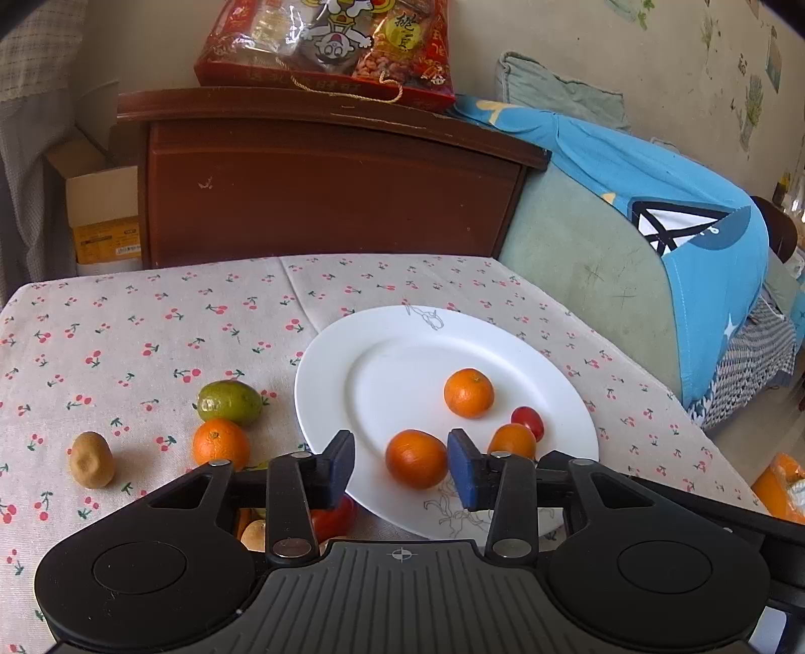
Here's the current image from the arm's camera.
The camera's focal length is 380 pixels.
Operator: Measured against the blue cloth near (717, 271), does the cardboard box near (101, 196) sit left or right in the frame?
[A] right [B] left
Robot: B
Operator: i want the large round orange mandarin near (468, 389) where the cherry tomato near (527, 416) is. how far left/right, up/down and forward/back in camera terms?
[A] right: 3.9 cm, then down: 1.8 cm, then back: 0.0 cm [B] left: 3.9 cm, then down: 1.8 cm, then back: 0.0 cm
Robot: A
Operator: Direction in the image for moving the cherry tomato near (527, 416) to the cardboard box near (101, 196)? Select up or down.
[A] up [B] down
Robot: A
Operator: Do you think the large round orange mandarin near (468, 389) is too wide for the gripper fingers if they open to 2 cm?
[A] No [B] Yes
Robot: B
